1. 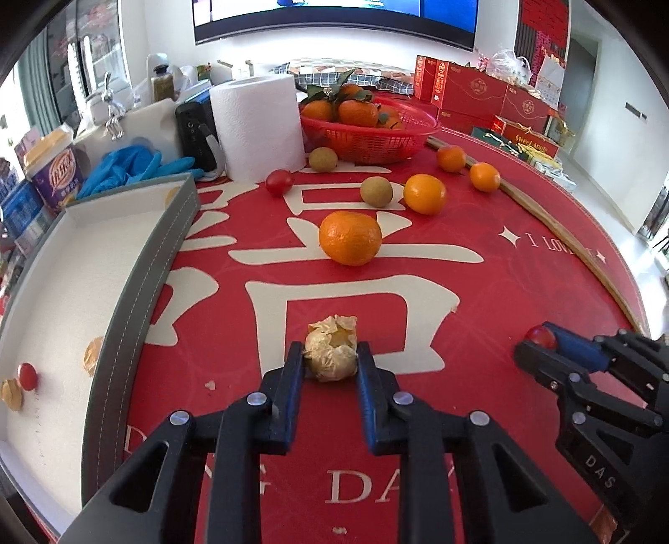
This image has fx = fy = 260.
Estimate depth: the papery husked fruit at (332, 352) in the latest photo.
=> approximately 107 mm
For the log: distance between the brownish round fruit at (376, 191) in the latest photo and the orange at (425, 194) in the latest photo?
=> approximately 38 mm
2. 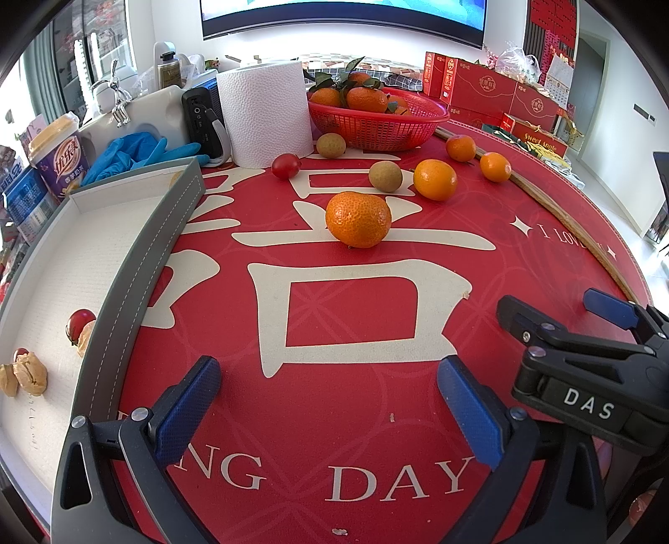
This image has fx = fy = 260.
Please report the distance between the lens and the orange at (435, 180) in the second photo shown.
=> approximately 170 mm
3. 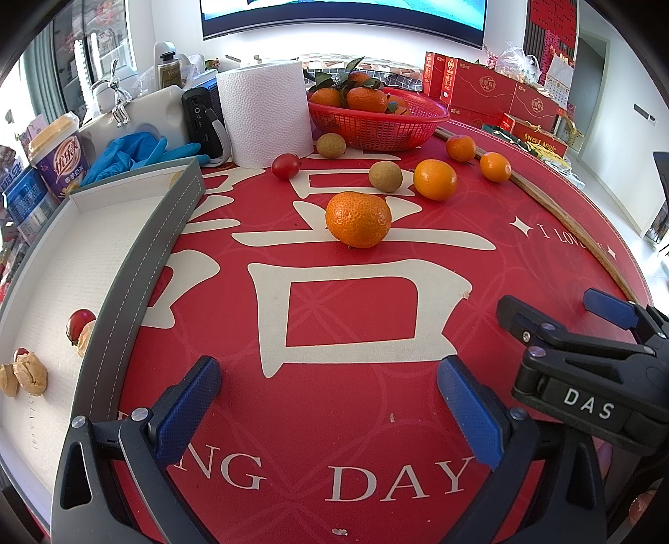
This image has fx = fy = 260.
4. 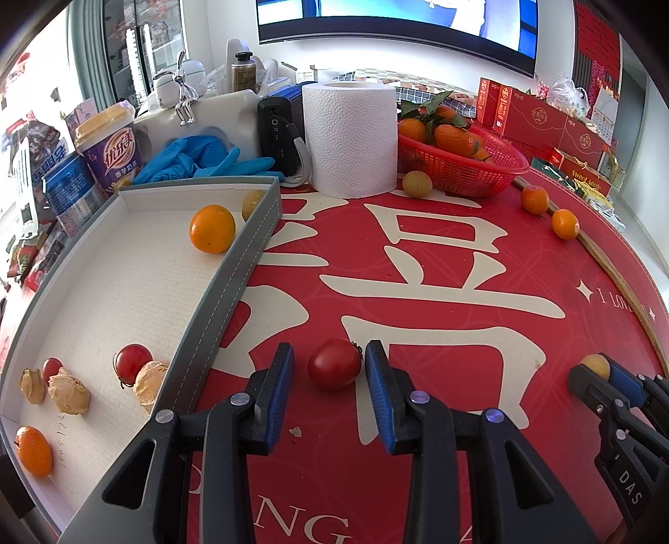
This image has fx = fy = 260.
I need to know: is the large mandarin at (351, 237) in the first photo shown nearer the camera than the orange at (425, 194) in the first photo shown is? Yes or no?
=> yes
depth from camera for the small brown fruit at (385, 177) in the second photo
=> approximately 180 mm
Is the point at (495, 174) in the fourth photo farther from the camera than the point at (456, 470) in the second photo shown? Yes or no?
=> yes
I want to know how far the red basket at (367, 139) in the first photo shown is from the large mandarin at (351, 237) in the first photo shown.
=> approximately 129 mm
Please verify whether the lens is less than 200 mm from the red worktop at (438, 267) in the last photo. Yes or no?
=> yes
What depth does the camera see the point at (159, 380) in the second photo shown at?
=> approximately 106 mm
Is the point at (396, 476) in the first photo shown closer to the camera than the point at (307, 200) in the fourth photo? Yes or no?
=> yes
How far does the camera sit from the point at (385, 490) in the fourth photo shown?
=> approximately 85 mm
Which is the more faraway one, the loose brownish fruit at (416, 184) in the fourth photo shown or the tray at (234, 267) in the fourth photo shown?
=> the loose brownish fruit
